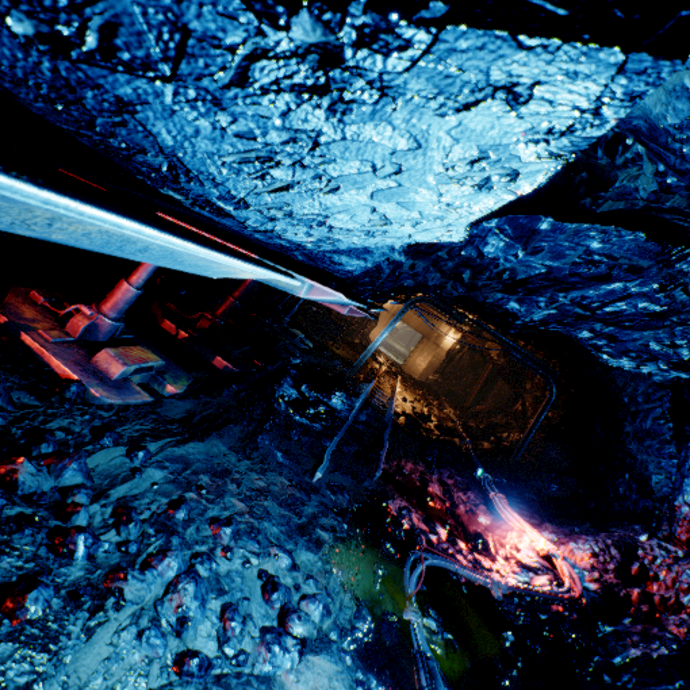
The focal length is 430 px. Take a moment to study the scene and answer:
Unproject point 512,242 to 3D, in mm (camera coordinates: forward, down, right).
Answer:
(4858, -1146, 1835)

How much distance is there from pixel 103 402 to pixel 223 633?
2307mm

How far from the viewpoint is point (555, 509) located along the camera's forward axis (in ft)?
36.5

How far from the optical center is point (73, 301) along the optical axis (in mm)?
5429

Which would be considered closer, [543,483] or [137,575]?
[137,575]

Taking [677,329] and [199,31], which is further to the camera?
[677,329]

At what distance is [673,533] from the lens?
7.53m

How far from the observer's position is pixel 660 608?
6.40 metres

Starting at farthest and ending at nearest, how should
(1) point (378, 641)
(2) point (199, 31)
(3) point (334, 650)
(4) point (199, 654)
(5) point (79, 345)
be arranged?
(5) point (79, 345) → (1) point (378, 641) → (3) point (334, 650) → (4) point (199, 654) → (2) point (199, 31)

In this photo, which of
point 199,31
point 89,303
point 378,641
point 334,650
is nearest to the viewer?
point 199,31

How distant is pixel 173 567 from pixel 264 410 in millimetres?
3753

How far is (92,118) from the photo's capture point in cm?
66

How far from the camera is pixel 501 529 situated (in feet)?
26.4

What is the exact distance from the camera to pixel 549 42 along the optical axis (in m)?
0.56

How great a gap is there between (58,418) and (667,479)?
379 inches

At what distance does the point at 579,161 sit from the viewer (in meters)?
4.58

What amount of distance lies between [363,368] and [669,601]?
11482 millimetres

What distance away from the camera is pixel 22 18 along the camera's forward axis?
461 mm

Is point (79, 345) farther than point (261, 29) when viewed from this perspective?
Yes

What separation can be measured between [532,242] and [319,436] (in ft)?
14.6

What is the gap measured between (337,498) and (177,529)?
2.77 m

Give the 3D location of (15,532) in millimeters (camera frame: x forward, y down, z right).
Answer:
(2509, 1097, -1944)

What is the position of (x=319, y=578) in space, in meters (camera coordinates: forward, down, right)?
(4.15, 2.14, -0.25)
